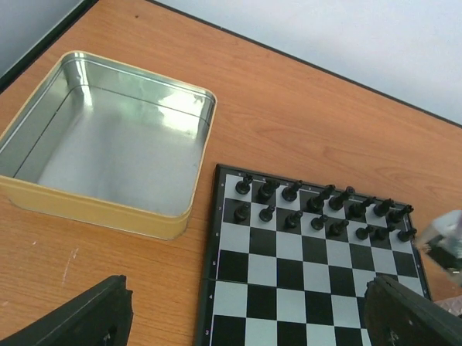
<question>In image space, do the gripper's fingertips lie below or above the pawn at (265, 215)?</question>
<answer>Below.</answer>
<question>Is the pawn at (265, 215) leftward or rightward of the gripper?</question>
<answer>right</answer>
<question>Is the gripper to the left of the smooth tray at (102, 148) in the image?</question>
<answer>No.</answer>
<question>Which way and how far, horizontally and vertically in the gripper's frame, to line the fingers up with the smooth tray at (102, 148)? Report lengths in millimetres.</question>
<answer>174 to the left, 38 down</answer>
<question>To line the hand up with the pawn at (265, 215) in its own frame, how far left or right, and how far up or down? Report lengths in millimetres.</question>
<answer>20 to the right, 106 down</answer>
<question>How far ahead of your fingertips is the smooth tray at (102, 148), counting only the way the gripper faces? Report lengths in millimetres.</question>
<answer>270</answer>
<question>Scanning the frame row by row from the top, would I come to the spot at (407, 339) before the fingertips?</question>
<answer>No.</answer>
